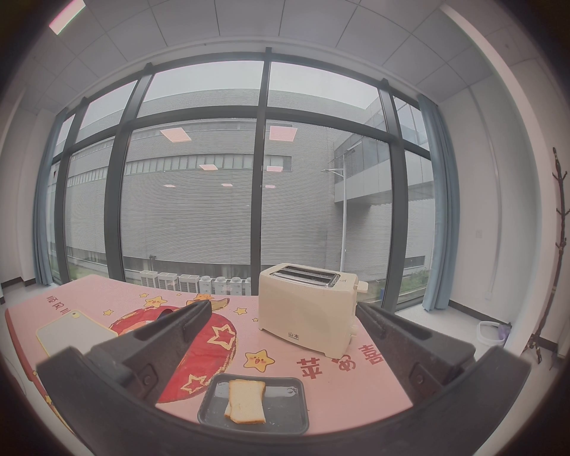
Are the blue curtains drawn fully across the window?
No, the curtains are gathered at the sides of the window.
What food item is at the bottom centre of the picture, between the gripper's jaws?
Sliced bread
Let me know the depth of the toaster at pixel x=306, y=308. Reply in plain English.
The toaster at pixel x=306, y=308 lies at roughly 0.30 metres from the camera.
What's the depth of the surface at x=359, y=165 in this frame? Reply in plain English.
The distance between the lens and the surface at x=359, y=165 is 1.38 metres.
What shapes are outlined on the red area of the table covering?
Star shapes
